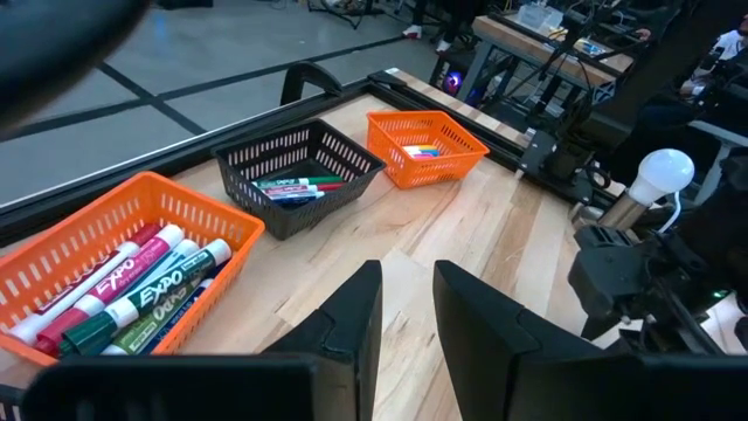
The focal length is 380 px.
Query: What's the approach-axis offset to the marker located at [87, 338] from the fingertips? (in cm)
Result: 9 centimetres
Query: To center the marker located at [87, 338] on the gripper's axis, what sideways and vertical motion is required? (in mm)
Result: left by 184 millimetres and down by 92 millimetres
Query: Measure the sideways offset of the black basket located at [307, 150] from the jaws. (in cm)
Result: left by 10 centimetres
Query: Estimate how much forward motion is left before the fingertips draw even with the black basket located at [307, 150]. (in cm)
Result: 37 centimetres
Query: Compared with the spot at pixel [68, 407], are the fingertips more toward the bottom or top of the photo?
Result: top
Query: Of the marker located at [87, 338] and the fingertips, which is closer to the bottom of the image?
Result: the marker located at [87, 338]
